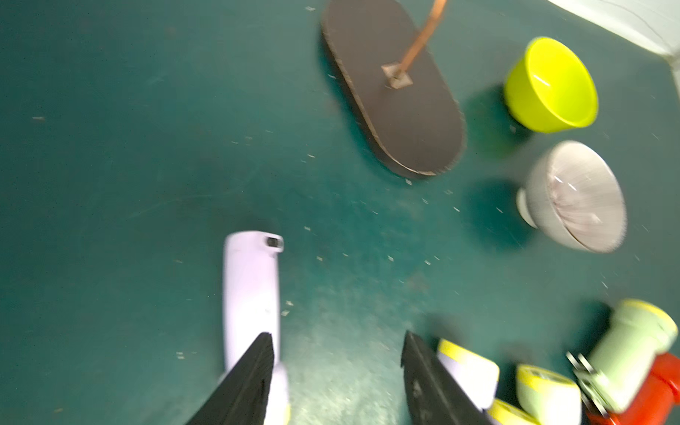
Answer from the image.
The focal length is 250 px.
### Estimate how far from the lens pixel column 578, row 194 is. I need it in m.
0.297

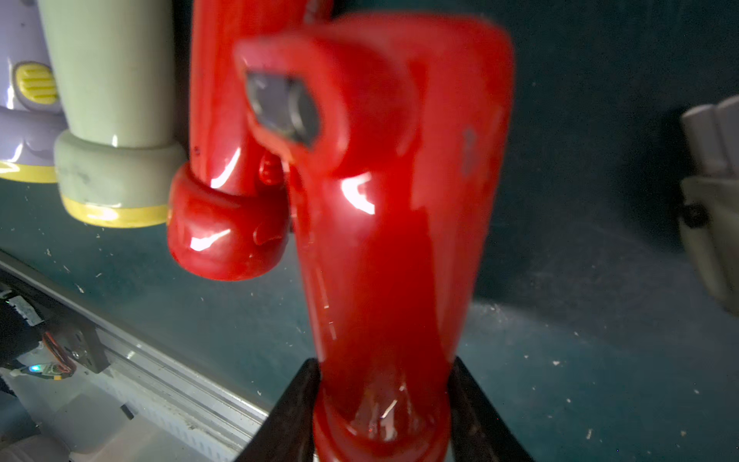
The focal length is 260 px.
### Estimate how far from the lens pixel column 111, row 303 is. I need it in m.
0.240

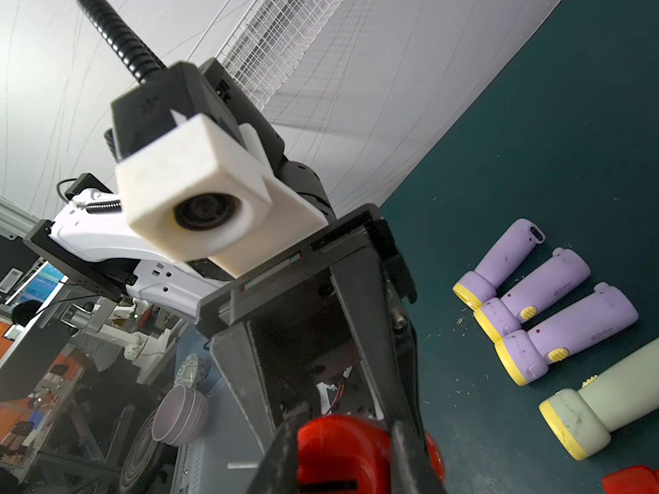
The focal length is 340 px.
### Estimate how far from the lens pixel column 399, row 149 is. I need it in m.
0.726

